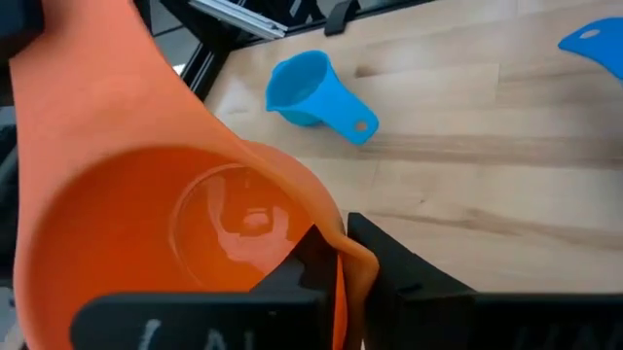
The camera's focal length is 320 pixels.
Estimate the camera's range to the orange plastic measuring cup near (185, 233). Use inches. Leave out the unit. 5.0
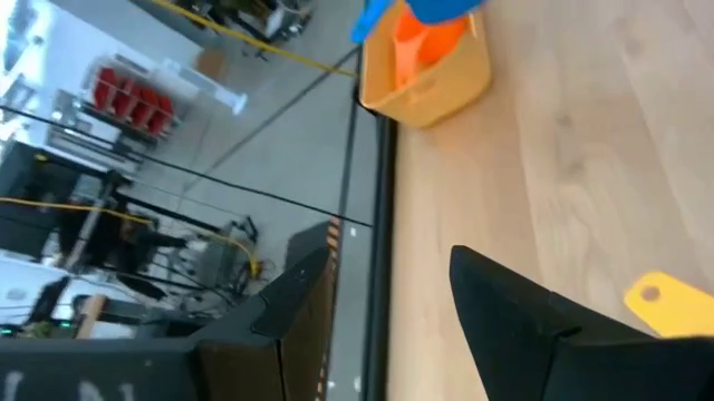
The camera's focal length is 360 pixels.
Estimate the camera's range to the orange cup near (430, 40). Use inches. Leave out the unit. 17.1
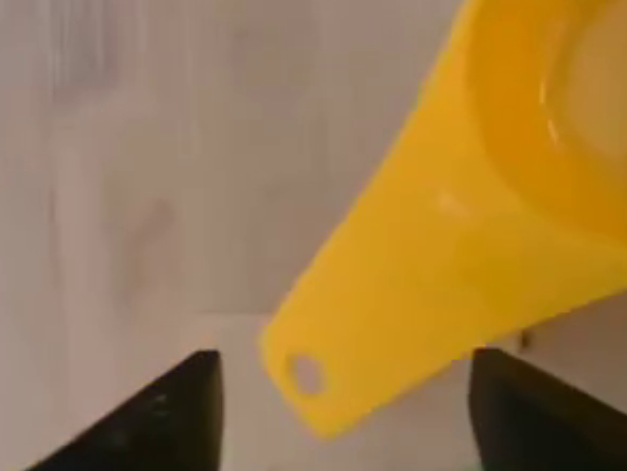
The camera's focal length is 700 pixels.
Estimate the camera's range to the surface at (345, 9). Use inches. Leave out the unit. 6.6
